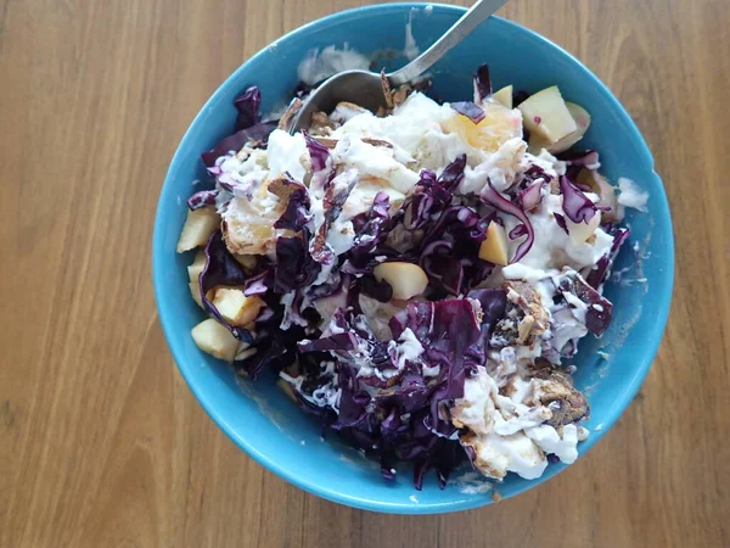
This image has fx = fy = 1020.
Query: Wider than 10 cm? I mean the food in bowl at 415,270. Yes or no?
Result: yes
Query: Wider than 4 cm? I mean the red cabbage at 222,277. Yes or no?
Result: no
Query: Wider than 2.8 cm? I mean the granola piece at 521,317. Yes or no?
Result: no
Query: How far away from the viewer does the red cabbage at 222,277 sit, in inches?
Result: 14.5 in
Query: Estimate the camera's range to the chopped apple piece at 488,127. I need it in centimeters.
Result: 36.3 cm
